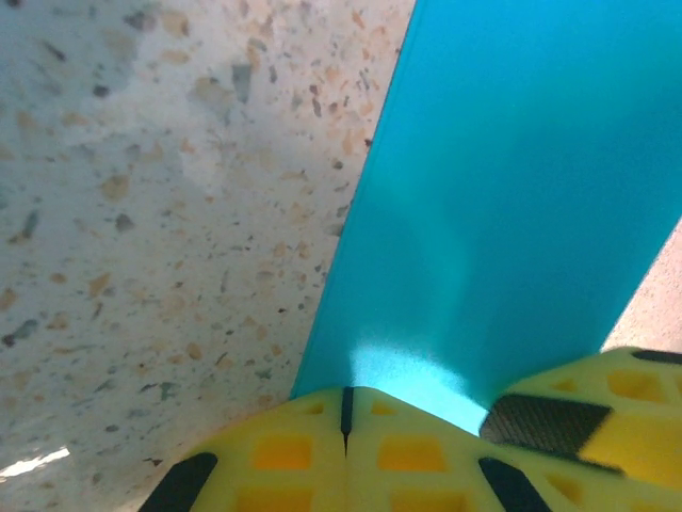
<question>How far into the scene is the point at (409, 171), counting from the camera?</question>
<answer>It's about 0.074 m away.</answer>
<question>How much further from the lens than the point at (177, 102) is the point at (323, 278)?</question>
<answer>0.026 m farther.</answer>
<question>So is the point at (331, 286) further from the camera than 0.034 m, would you say? Write 1 for yes and 0 for no.</question>
<answer>1</answer>
<question>What is the depth value of the point at (514, 457)?</question>
<answer>0.064 m, roughly.</answer>
